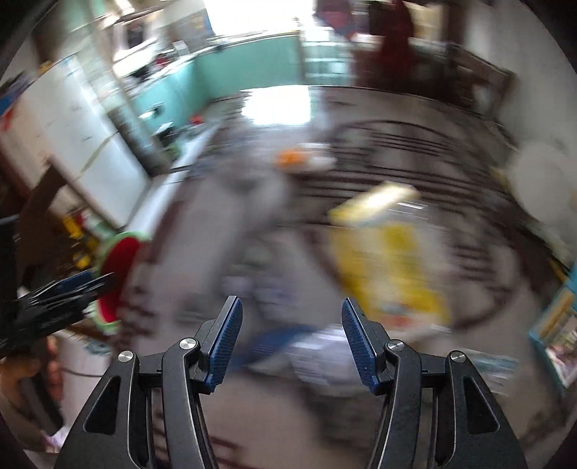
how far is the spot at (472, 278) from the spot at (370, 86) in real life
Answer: 105.5 cm
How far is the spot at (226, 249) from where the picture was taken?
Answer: 29.5 cm
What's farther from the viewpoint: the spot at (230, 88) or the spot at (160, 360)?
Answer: The spot at (230, 88)
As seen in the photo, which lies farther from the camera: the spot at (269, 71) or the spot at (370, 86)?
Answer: The spot at (269, 71)
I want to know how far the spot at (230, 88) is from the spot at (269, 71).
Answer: 54.1 cm
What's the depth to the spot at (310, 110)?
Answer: 45.6 cm
